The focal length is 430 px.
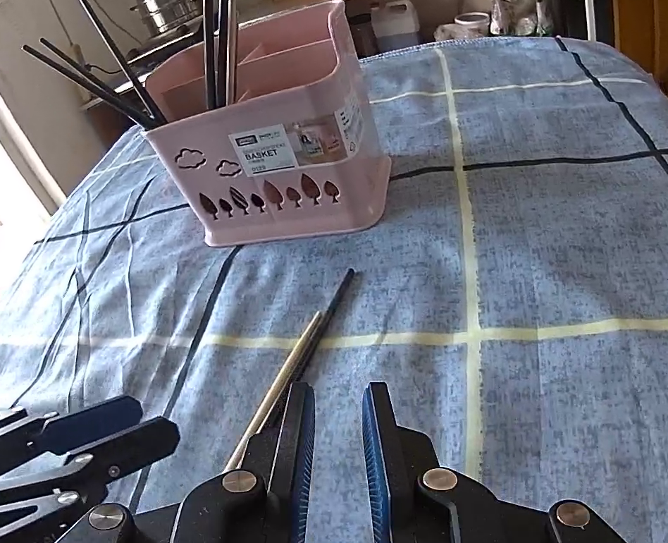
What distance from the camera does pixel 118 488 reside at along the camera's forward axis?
203mm

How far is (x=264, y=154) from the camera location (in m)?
0.27

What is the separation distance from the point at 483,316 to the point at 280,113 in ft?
0.54

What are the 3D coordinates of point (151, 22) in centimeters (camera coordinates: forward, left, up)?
(127.0, 65.1, 89.5)

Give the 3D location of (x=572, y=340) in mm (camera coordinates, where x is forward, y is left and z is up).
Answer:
(186, -116, -32)

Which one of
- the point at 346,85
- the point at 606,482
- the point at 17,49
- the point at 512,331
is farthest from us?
the point at 17,49

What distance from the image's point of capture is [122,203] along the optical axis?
0.46m

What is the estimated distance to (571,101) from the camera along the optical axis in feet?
1.12

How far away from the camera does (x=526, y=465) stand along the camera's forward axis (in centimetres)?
15.5

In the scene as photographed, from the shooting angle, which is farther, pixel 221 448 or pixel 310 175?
pixel 310 175

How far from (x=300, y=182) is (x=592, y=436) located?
228 mm

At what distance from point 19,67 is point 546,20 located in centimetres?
182.8

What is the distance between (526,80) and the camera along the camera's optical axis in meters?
0.40

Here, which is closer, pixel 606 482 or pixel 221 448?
pixel 606 482

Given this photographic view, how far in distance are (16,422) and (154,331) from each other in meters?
0.13

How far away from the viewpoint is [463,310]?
0.727 ft

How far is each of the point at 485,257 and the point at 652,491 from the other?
15.7 centimetres

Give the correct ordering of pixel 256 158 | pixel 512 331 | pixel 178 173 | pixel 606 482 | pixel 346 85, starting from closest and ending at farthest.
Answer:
1. pixel 606 482
2. pixel 512 331
3. pixel 346 85
4. pixel 256 158
5. pixel 178 173

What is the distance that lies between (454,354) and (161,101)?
271 millimetres

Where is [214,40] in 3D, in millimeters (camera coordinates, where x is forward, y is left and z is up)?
(200, 63, 122)

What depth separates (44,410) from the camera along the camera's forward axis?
257 mm

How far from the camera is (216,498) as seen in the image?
7.0 cm
